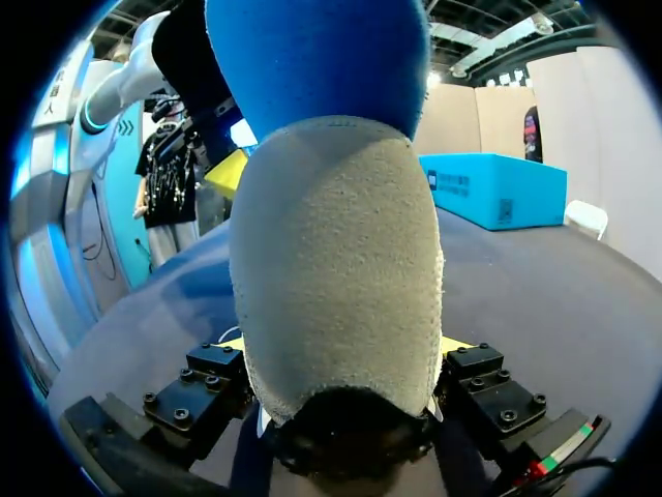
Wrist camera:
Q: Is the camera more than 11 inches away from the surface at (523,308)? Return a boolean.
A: false
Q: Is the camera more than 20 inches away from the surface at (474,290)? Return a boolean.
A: false
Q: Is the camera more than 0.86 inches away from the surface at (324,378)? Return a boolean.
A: true
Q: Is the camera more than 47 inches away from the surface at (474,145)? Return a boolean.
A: true
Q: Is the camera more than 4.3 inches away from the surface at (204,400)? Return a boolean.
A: false
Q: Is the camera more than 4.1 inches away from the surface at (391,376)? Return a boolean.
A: false
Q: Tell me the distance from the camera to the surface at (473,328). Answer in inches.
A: 5.5 inches
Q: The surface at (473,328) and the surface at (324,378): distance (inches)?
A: 5.5 inches
